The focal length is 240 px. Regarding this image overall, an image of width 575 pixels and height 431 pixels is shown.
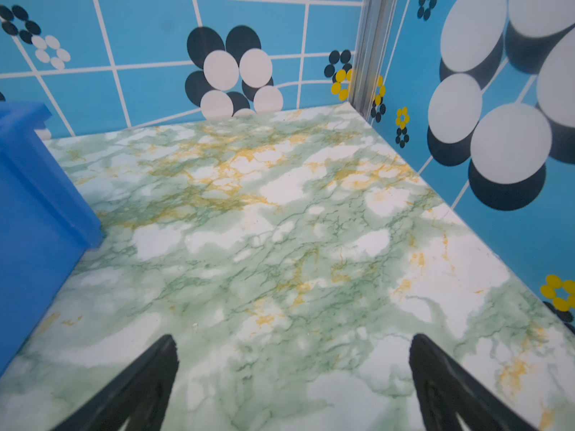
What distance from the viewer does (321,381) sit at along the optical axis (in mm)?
168

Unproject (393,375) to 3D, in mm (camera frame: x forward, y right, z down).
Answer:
(174, 74, 105)

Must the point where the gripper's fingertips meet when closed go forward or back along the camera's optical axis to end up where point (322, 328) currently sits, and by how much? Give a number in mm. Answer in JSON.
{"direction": "forward", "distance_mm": 97}

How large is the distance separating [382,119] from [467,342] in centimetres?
40.5

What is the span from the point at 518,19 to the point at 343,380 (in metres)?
0.361

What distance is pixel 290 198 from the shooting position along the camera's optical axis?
0.950 ft

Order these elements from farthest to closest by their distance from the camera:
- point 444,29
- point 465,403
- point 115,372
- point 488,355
point 444,29 → point 488,355 → point 115,372 → point 465,403

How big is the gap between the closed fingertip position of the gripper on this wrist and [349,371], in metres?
0.104

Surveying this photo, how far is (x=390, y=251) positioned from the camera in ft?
0.808

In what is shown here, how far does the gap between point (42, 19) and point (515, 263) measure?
66.5 centimetres

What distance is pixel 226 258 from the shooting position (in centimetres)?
23.0

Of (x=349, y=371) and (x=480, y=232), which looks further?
(x=480, y=232)

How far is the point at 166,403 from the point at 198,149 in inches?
12.40

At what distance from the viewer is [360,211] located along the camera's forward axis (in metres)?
0.283

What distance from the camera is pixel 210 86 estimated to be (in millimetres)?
417

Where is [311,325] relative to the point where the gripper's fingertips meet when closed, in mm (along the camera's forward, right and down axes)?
(98, 17, 31)

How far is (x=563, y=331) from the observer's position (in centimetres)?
20.3

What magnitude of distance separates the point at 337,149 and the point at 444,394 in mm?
320

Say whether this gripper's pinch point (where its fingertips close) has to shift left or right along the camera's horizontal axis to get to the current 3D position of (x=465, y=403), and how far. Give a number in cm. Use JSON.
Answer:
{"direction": "right", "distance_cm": 5.0}

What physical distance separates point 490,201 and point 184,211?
379mm

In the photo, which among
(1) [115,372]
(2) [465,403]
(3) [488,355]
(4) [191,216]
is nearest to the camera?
(2) [465,403]

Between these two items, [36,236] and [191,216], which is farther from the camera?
[191,216]

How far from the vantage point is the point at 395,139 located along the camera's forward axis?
465mm

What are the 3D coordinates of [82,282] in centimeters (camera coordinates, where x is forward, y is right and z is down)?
(20.3, -17.8, 5.4)

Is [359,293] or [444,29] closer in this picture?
[359,293]

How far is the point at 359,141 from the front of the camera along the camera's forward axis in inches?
15.06

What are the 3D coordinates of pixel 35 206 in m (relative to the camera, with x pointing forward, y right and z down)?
(0.168, -0.183, -0.006)
